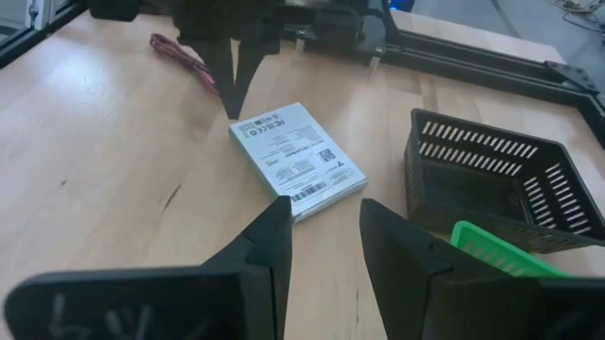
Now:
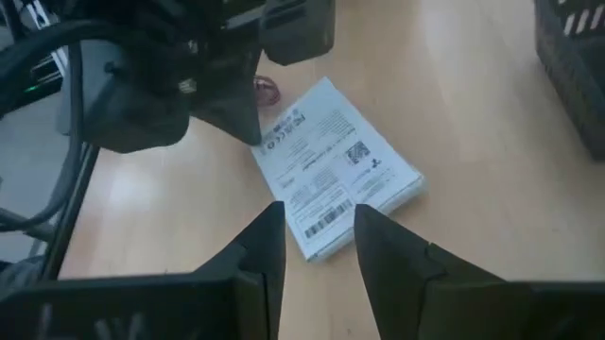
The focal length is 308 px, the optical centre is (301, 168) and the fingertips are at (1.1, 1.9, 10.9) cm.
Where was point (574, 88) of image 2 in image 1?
[413, 182]
